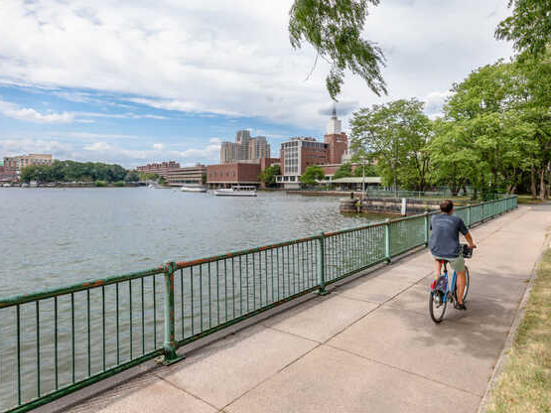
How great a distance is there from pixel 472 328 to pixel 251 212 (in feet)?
143

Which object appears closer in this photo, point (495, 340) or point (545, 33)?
point (495, 340)

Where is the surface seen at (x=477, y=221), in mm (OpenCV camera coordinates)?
(10519, 802, 17782)

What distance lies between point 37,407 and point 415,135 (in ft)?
157

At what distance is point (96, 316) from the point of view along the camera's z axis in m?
10.3

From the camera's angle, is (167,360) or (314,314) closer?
(167,360)

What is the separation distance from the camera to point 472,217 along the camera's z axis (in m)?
17.0

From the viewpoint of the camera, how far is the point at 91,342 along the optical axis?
8.47 metres

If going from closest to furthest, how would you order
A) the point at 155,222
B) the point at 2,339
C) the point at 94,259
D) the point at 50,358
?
1. the point at 50,358
2. the point at 2,339
3. the point at 94,259
4. the point at 155,222

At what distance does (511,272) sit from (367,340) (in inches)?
229

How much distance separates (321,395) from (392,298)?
355 centimetres

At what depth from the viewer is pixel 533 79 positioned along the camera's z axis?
1095 centimetres

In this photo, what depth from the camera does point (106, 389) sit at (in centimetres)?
371

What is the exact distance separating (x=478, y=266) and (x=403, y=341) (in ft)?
18.6

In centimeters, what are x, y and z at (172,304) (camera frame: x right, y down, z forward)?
(-128, 122, 438)

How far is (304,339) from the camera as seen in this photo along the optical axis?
16.0ft

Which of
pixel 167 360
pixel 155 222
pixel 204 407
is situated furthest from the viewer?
pixel 155 222

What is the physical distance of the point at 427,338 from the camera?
4825mm

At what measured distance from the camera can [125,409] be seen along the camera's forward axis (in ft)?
11.1

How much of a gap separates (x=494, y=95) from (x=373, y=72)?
116 ft

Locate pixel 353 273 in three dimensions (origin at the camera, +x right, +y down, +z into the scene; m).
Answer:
(1.88, 1.61, 8.27)

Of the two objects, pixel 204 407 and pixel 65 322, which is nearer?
pixel 204 407

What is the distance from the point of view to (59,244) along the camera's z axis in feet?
76.4
